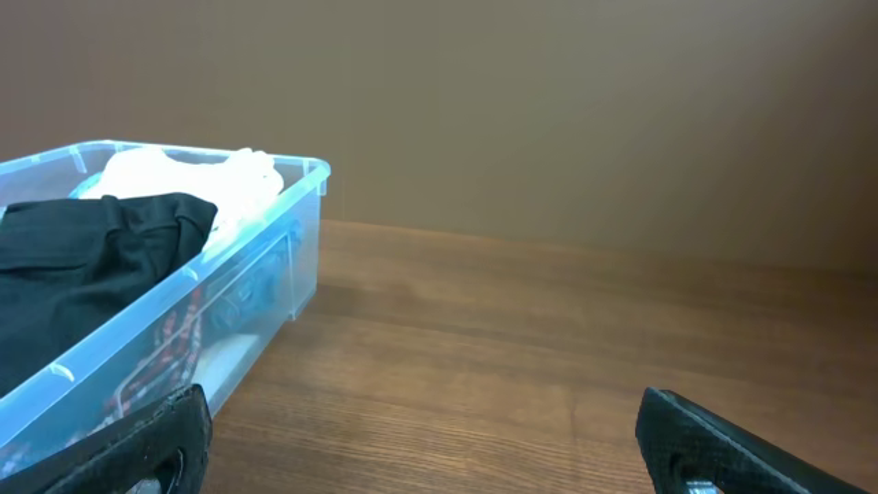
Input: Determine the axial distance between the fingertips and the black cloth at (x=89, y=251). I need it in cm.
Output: Still 15.7 cm.
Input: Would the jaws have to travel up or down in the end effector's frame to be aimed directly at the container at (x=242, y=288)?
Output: To aim directly at the container at (x=242, y=288), the end effector must shift, in its own frame, down.
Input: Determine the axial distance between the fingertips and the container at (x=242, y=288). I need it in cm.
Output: Still 21.3 cm.
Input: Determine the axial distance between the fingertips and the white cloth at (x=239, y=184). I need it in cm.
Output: Still 31.2 cm.
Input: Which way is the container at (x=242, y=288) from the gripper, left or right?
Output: Looks like left.
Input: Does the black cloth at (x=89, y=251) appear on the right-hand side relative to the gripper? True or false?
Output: False
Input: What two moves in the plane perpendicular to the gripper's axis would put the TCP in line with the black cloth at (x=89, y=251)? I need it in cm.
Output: Shift 20.1 cm left and 3.8 cm down.
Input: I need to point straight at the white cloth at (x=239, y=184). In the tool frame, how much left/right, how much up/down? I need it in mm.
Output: Move the gripper 178 mm left and 45 mm down.
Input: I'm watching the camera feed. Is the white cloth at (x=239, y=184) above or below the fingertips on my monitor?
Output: The white cloth at (x=239, y=184) appears above the fingertips in the picture.
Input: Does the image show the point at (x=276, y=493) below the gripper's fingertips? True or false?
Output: True.
